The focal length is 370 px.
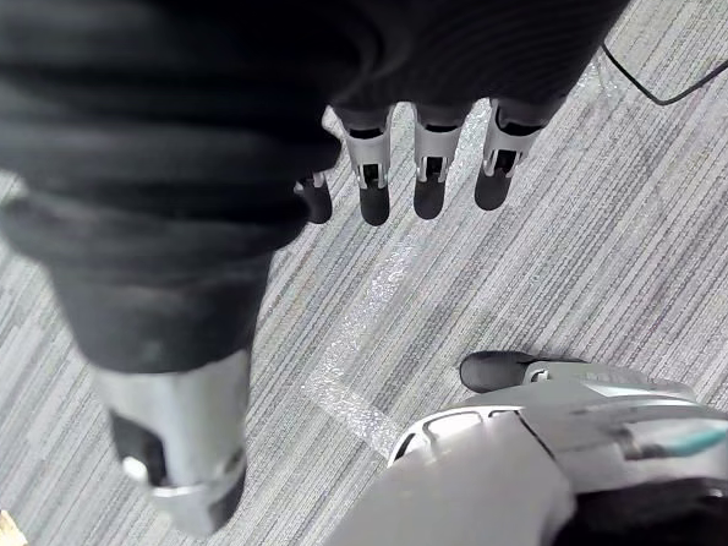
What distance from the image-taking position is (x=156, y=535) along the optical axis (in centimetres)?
61.5

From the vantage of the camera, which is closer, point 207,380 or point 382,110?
point 207,380

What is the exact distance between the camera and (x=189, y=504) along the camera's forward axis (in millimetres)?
68

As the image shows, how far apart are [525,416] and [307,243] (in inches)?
19.68

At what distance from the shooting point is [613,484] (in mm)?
110

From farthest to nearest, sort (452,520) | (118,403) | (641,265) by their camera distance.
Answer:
(641,265) → (452,520) → (118,403)

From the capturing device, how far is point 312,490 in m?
0.572

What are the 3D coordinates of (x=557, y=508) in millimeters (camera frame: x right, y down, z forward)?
(53, 65, 99)

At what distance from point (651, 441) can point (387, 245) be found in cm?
47.4

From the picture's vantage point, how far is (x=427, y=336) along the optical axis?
0.564 meters

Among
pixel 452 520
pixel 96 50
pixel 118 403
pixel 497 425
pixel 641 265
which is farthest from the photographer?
pixel 641 265

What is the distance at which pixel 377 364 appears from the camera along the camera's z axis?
22.61 inches

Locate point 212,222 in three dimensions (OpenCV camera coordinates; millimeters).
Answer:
(-22, -7, 53)

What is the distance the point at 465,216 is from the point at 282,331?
13.68 inches

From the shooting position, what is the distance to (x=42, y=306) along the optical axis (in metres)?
0.706

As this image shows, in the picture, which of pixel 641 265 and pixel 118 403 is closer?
pixel 118 403

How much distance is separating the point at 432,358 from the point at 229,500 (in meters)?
0.510

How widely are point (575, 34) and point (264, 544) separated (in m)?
0.726

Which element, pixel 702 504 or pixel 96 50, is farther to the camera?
pixel 702 504

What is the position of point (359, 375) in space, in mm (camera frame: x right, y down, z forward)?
(-8, 162, 578)

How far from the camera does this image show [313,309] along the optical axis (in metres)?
0.603

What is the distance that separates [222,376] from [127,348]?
1.5 centimetres

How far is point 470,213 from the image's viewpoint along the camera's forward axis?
57.0 centimetres
